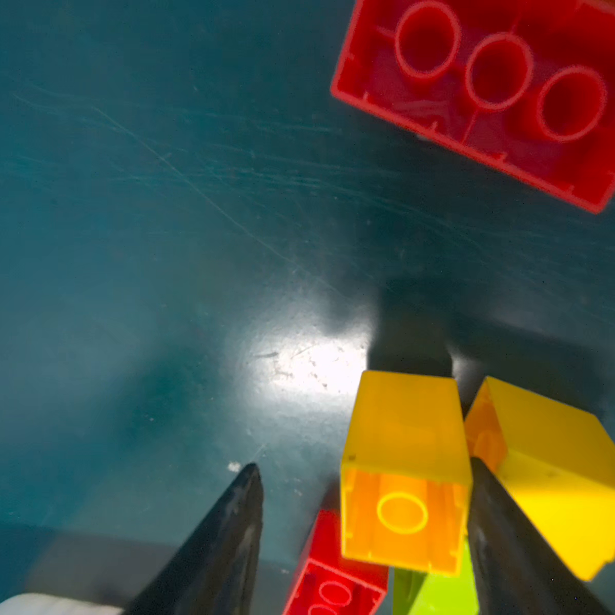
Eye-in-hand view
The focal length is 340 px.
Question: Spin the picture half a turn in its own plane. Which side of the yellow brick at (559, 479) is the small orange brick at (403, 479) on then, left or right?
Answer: Right

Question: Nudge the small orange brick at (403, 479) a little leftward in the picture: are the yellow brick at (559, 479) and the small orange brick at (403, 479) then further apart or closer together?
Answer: Further apart

